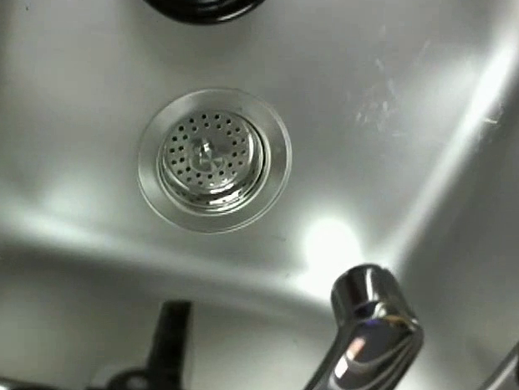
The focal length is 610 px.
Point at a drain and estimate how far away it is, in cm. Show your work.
Position in the image: (215, 152)
Opposite edges: (138, 161), (289, 161)
Size in the image = 289 - 138 = 151 px
Real size ≈ 12.1 cm
Distance = focal length · real size / size in the image = 610 · 12.1 / 151 = 48.9 cm
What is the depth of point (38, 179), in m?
0.465
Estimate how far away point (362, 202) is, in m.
0.530
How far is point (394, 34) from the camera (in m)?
0.458
